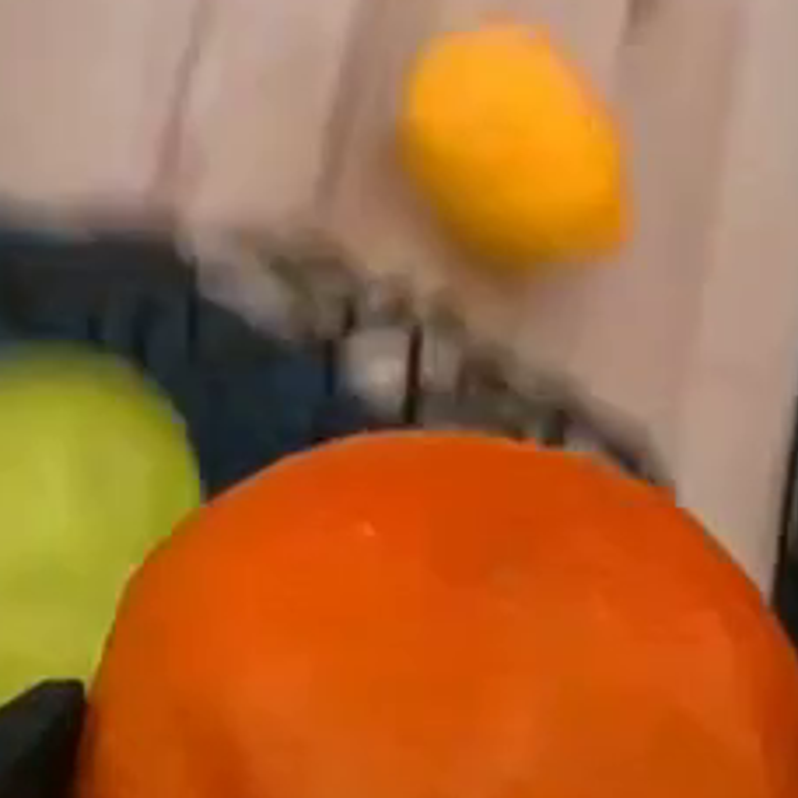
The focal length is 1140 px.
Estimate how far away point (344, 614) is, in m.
0.08
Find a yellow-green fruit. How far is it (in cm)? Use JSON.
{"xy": [26, 481], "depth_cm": 21.1}
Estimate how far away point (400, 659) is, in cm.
8.2
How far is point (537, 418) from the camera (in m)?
0.24
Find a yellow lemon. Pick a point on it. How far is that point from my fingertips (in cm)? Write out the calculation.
Where the fingertips would meet: pixel (425, 731), depth ≈ 11.0 cm
Yellow lemon: pixel (509, 134), depth ≈ 31.6 cm
Forward = object depth − fingertip depth = 31.6 − 11.0 = 20.6 cm
Right of the fingertips ≈ 4.3 cm
Down from the fingertips ≈ -13.0 cm
Distance = √(forward² + right² + down²) = √(20.6² + 4.3² + (-13.0)²) = 24.7 cm
